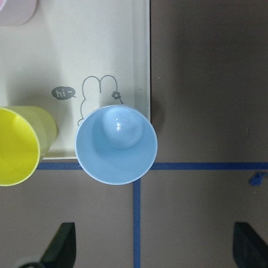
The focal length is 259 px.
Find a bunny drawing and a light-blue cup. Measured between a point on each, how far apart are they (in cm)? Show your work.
Bunny drawing: at (99, 94), depth ~ 31.1 cm
Light-blue cup: at (117, 144), depth ~ 32.0 cm
Gap across the image ~ 6.3 cm
Depth gap = 32.0 - 31.1 = 0.9 cm
Straight-line distance = sqrt(gap across the image**2 + depth gap**2) = sqrt(6.3**2 + 0.9**2) = 6.4 cm
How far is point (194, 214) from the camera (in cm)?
35.1
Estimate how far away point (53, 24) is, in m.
0.291
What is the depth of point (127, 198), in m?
0.346
